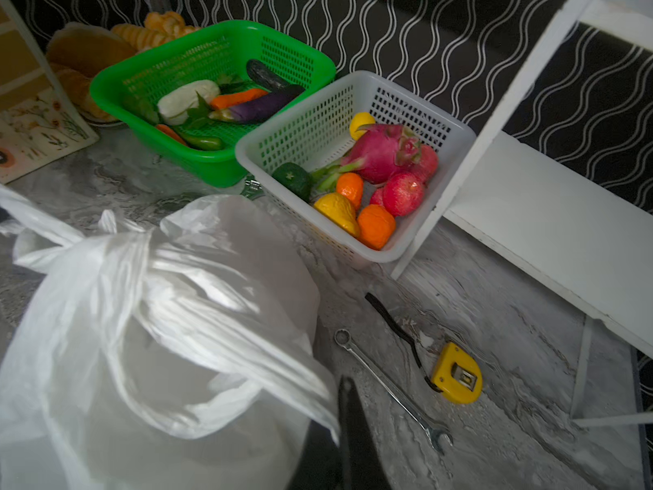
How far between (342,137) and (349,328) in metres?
0.362

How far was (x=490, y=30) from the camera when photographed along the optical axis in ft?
1.312

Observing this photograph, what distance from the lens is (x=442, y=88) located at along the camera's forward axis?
1.588ft

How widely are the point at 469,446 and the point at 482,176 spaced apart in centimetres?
29.8

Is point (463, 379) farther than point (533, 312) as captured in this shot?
No

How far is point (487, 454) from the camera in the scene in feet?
1.040

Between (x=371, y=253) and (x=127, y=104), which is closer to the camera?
(x=371, y=253)

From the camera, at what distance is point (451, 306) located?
0.409 meters

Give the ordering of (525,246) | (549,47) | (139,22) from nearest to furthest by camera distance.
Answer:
(549,47), (525,246), (139,22)

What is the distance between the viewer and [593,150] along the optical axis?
0.420 meters

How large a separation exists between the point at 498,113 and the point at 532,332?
1.133 ft

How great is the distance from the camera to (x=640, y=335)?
0.767ft

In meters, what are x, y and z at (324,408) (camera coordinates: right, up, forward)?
(0.000, -0.044, 0.080)

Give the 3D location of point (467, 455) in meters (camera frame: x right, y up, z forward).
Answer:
(0.163, -0.227, 0.315)

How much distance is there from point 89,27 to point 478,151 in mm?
747

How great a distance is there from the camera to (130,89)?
46.1 cm

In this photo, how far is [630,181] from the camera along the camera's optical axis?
0.419 m
